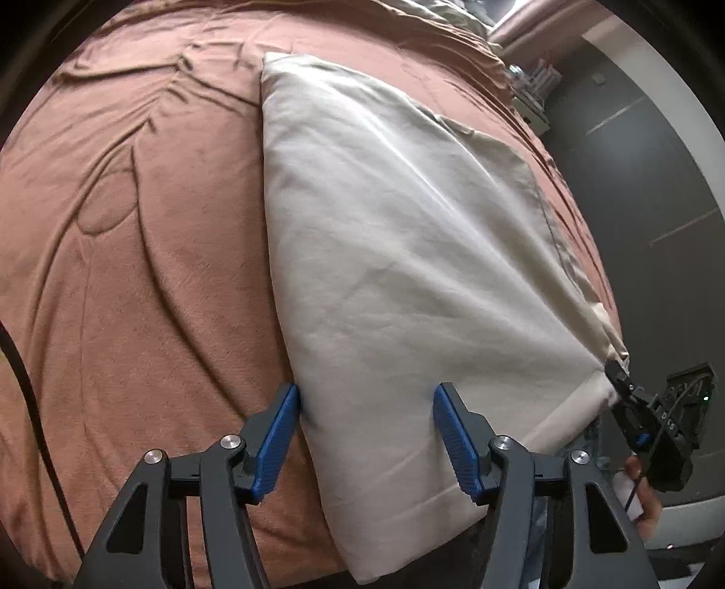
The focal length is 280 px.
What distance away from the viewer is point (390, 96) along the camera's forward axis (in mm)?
192

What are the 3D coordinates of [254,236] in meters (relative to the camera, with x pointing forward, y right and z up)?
(0.154, -0.065, 0.046)

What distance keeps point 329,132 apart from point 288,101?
0.06 m

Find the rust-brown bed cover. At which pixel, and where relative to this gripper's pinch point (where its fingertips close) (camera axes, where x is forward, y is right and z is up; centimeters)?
(135, 271), offset (-1.5, -12.6, 5.8)

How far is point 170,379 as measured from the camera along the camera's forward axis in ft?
0.36

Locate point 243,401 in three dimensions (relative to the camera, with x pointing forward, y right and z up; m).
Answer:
(0.125, -0.060, -0.044)

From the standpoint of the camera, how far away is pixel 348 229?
0.13 m

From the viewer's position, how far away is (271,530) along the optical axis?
0.351 ft

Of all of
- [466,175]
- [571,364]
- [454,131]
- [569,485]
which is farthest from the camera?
[454,131]

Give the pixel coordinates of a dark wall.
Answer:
[643,190]

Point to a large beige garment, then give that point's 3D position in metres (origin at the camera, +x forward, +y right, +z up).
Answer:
(408,253), at (0.132, 0.022, 0.029)

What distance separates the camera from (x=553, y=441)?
122mm

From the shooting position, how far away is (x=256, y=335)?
13.9cm

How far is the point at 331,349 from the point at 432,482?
76 millimetres

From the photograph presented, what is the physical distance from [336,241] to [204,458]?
106mm

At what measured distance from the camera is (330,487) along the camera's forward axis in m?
0.11

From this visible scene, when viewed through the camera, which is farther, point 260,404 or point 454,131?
point 454,131

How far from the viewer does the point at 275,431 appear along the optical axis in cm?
8.5

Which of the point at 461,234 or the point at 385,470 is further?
the point at 461,234

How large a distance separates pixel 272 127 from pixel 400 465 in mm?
219
